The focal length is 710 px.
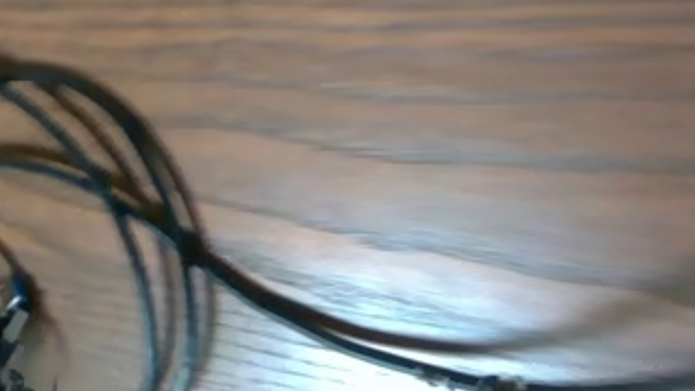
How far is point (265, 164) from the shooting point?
21.7 centimetres

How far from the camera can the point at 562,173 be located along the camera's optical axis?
19.1 centimetres

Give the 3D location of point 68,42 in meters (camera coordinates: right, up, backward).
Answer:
(-0.096, 0.053, -0.232)

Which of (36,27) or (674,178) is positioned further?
(36,27)

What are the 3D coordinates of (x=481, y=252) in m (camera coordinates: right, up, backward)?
(0.036, -0.015, -0.201)

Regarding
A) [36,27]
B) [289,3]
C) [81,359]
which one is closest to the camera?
[289,3]

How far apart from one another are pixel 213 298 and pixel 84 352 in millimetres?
65

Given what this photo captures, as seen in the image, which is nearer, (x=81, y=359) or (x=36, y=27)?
(x=36, y=27)

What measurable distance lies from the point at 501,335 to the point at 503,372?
0.011 metres

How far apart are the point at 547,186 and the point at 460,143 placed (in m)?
0.025

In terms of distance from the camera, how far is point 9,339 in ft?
0.855

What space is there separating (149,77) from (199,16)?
2.7cm

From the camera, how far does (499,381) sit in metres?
0.205

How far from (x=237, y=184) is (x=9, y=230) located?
0.338 feet

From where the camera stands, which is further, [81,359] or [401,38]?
[81,359]

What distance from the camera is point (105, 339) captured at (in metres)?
0.253

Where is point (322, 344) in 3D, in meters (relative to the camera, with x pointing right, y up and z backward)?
(-0.009, -0.046, -0.223)

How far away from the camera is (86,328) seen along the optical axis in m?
0.255

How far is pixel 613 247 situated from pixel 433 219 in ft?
0.149

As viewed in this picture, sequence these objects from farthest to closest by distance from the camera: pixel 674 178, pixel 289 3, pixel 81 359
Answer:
pixel 81 359 > pixel 289 3 > pixel 674 178

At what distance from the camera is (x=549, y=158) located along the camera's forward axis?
191 millimetres

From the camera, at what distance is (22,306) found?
0.260 metres

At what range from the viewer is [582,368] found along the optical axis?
199 mm
